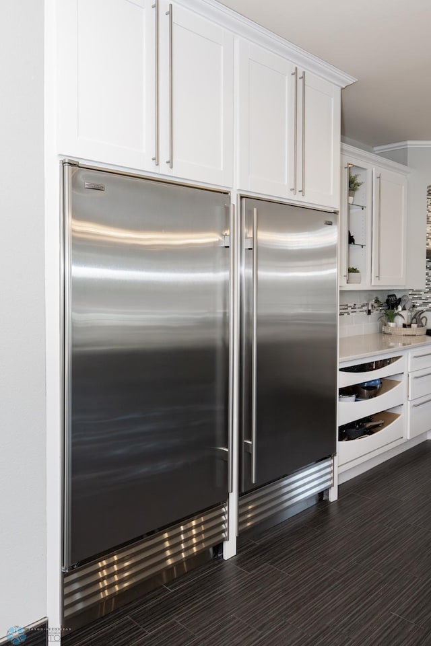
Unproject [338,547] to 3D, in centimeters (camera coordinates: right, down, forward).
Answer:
(63, 116, 261)

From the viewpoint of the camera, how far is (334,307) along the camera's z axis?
2.98 meters

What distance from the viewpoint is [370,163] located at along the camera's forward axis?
3926 mm

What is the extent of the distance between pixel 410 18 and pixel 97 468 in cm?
248

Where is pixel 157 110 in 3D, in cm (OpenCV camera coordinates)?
(-23, -86, 204)

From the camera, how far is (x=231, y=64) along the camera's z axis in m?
2.36

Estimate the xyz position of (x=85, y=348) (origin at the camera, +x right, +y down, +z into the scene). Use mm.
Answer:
(-472, 92, 1847)

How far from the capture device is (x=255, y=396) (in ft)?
8.29

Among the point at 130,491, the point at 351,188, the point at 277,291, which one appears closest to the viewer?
the point at 130,491

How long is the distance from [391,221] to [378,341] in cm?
104

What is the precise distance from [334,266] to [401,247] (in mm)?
1740

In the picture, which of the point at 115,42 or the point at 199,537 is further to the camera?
the point at 199,537

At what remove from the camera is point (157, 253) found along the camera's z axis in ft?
6.77

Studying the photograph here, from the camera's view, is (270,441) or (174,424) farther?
(270,441)

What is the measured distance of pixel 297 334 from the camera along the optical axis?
2.74 m

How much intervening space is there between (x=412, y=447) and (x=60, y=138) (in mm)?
3702

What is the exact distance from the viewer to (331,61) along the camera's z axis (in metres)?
2.82

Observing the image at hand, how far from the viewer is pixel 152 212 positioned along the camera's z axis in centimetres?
204

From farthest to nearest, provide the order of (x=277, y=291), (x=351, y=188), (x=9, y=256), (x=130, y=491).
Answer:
1. (x=351, y=188)
2. (x=277, y=291)
3. (x=130, y=491)
4. (x=9, y=256)

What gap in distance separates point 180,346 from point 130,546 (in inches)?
33.2

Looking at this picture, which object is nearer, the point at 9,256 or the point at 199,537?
the point at 9,256

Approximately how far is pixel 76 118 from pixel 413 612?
233 cm

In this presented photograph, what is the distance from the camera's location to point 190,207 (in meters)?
2.18
